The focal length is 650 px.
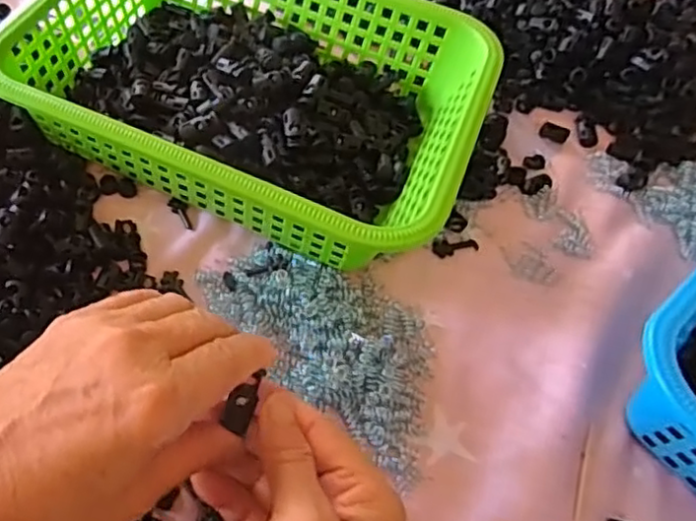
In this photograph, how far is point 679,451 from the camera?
0.393 meters

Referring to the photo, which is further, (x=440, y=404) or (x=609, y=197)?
(x=609, y=197)

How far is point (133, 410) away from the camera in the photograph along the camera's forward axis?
0.739 ft

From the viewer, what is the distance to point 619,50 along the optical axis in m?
0.559

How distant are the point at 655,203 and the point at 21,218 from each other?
0.437 m

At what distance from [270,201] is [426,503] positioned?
7.20 inches

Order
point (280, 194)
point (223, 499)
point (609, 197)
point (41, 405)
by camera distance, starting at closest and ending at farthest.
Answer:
point (41, 405)
point (223, 499)
point (280, 194)
point (609, 197)

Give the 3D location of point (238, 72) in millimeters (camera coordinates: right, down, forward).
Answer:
(-77, -130, 435)

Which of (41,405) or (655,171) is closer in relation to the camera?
(41,405)

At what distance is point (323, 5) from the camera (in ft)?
1.580

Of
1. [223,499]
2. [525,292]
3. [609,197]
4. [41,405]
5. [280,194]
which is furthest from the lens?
[609,197]

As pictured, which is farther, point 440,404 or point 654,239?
point 654,239

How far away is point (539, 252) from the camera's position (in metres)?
0.479

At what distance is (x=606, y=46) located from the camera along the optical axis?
0.559 metres

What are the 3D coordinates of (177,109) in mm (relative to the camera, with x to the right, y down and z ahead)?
(-115, -101, 418)

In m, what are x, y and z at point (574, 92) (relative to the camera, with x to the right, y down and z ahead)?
(0.172, -0.137, 0.556)

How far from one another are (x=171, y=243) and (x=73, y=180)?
76mm

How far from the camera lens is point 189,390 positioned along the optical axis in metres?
0.241

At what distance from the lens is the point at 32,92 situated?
0.369 meters

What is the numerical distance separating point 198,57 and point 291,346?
214mm

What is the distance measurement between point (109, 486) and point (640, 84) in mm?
499

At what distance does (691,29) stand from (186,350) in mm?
554

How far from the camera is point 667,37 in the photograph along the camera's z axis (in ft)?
1.849
